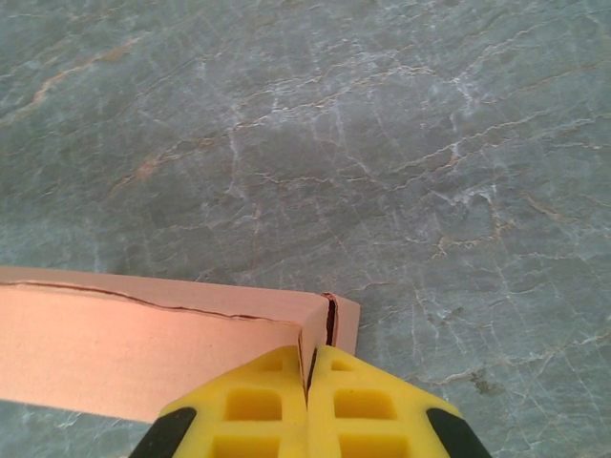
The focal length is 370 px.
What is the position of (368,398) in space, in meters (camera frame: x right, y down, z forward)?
(0.011, 0.033, 0.070)

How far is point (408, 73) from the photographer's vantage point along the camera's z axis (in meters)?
0.23

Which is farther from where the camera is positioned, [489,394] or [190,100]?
[190,100]

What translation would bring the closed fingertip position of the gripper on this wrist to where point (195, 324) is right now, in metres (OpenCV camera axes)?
(-0.032, -0.008, 0.010)

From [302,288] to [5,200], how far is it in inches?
8.66

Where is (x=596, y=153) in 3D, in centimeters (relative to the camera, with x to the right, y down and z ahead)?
(16.0, -4.1, 20.7)

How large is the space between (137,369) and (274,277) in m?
0.11

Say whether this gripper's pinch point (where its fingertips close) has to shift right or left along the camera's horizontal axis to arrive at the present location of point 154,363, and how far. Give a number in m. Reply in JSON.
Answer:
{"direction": "left", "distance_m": 0.046}

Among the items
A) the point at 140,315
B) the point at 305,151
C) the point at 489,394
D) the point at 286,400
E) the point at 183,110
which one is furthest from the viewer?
the point at 183,110

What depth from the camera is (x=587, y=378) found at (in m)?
0.18

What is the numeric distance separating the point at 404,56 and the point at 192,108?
144 millimetres

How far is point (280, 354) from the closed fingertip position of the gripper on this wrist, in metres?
0.01

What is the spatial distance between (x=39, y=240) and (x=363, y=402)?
10.28 inches

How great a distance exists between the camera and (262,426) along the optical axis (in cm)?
5.8

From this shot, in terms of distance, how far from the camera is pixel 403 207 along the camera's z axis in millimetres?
216

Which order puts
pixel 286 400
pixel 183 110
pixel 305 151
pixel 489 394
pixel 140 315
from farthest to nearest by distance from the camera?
1. pixel 183 110
2. pixel 305 151
3. pixel 489 394
4. pixel 140 315
5. pixel 286 400

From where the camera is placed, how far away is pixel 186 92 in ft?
0.84

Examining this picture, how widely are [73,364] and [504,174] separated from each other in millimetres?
221

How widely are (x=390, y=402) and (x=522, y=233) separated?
0.17 m

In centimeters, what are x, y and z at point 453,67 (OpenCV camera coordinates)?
(9.0, -9.9, 23.1)

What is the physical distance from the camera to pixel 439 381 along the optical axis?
0.19 meters

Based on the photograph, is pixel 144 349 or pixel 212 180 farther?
pixel 212 180

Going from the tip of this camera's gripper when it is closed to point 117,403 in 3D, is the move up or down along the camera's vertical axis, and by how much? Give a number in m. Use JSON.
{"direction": "down", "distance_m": 0.020}

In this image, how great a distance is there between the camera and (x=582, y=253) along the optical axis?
0.643 ft

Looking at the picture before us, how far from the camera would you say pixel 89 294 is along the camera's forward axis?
0.12 metres

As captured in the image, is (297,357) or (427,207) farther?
(427,207)

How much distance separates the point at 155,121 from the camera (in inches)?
10.05
